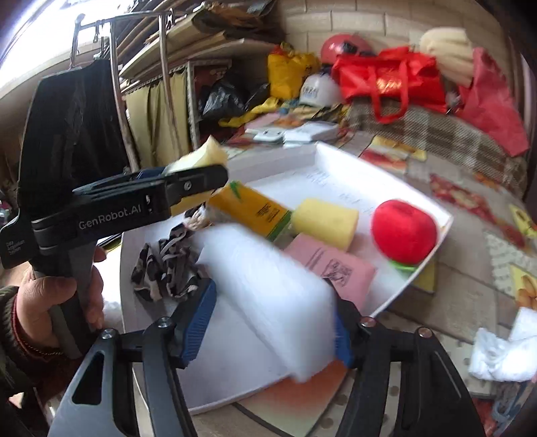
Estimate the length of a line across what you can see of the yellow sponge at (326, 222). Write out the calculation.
Actual size ≈ 6.1 cm
Edges: (292, 212), (355, 231)
Apparent size = √((355 - 292)² + (231 - 212)²) = 66 px
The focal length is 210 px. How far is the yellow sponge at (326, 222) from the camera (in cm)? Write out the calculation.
Distance from the camera = focal length × actual size / apparent size = 210 × 6.1 / 66 = 19.4 cm
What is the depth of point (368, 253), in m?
0.183
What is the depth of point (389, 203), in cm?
17.0
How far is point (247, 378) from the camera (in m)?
0.108
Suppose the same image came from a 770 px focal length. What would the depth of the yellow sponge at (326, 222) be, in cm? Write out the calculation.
Distance from the camera = focal length × actual size / apparent size = 770 × 6.1 / 66 = 71.2 cm
